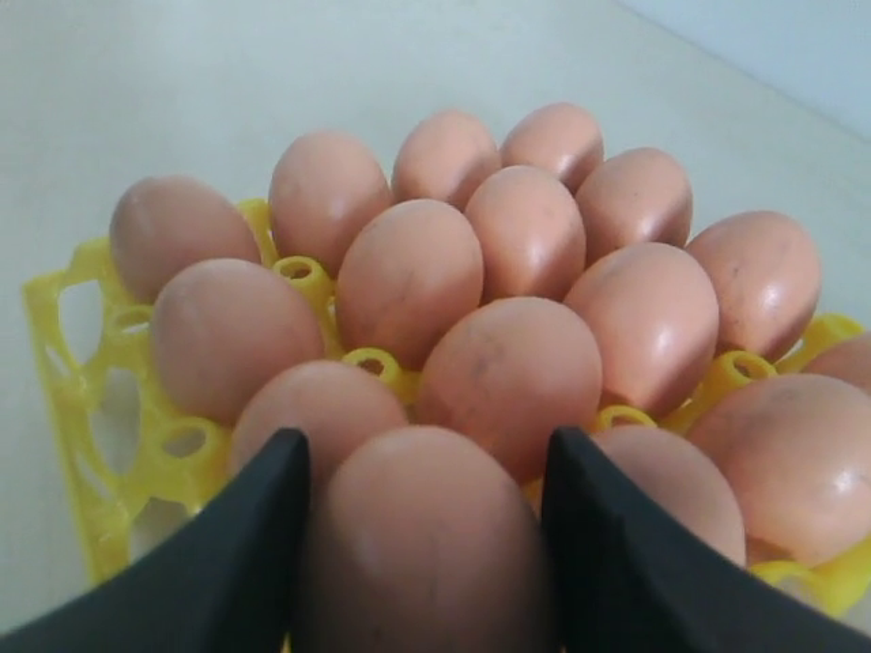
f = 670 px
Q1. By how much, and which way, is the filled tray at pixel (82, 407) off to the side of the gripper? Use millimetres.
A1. left by 99

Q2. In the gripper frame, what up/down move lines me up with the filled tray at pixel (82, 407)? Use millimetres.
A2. down by 24

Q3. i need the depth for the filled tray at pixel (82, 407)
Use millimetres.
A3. 193

